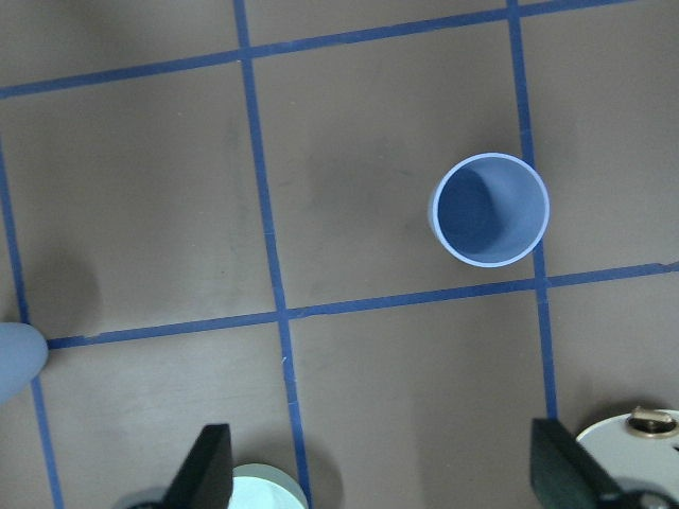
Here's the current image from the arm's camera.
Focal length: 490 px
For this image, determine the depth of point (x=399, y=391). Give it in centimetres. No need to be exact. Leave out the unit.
43
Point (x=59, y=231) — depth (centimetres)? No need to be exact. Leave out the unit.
42
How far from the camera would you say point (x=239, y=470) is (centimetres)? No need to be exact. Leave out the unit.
44
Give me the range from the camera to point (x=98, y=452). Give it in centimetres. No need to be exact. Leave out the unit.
45
